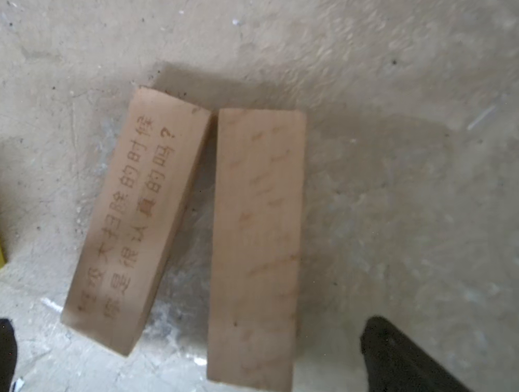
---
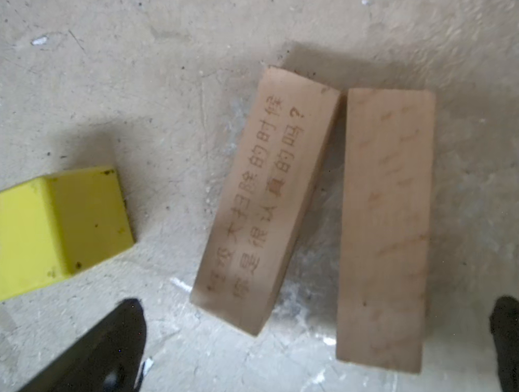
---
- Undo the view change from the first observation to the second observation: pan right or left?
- right
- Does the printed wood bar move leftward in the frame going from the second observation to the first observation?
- yes
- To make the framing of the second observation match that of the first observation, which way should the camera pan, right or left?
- right
